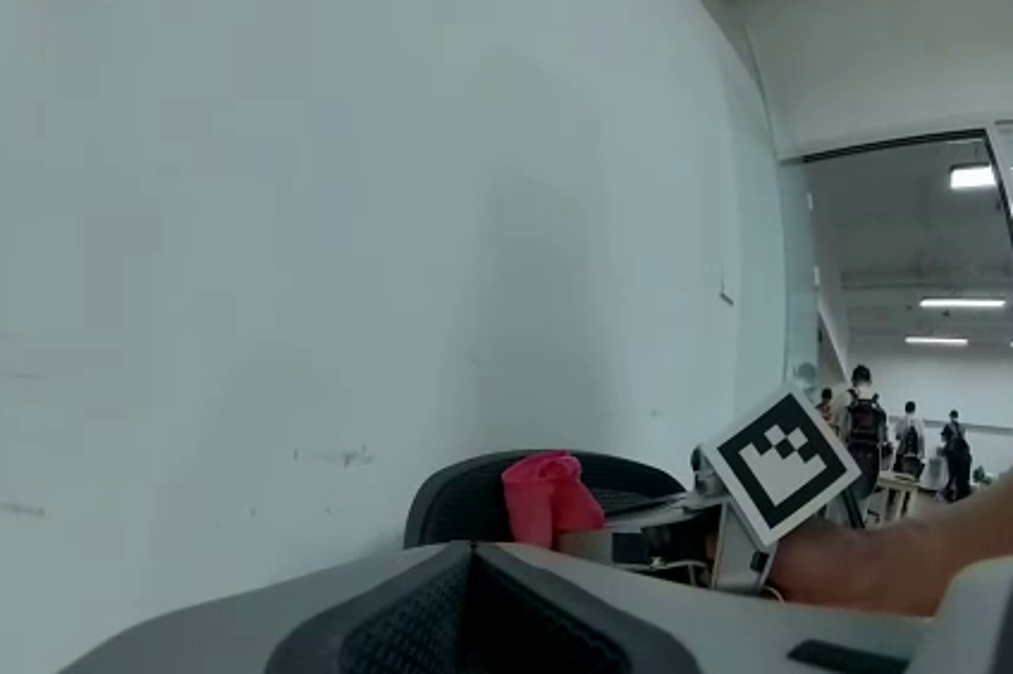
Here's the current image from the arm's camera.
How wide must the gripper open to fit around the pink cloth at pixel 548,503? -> around 5.3 cm
